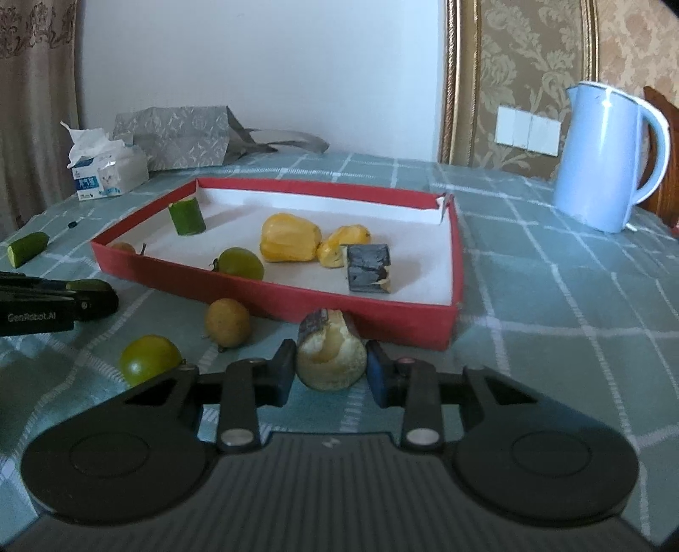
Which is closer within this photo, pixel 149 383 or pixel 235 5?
pixel 149 383

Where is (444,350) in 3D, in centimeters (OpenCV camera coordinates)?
(7.1, 5.0, 18.2)

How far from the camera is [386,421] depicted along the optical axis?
14.2 cm

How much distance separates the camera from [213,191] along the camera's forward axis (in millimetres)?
380

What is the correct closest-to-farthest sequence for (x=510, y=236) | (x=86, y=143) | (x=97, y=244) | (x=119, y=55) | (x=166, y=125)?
1. (x=97, y=244)
2. (x=510, y=236)
3. (x=86, y=143)
4. (x=166, y=125)
5. (x=119, y=55)

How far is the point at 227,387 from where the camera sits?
76 mm

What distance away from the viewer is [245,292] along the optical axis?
0.19 meters

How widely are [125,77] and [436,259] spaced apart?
1.11 m

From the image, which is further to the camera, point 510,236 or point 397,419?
point 510,236

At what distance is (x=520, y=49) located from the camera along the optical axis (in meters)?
0.48

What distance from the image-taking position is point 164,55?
702 millimetres

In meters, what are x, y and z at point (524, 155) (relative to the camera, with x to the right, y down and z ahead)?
(0.457, -0.268, 0.607)

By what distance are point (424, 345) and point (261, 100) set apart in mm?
790

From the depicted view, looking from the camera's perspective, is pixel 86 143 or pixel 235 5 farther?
pixel 235 5

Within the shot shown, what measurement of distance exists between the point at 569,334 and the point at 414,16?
76.5 cm

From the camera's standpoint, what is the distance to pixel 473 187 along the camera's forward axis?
468 millimetres

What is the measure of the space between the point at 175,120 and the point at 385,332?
1.847 ft

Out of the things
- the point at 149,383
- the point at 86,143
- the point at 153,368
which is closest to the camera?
the point at 149,383

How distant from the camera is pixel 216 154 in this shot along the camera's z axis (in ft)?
1.73

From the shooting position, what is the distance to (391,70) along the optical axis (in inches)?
25.73

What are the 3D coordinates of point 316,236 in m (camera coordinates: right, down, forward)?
(-0.011, -0.027, 0.259)

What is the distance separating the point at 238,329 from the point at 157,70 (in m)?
0.98

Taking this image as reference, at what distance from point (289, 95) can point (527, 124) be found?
0.59 m
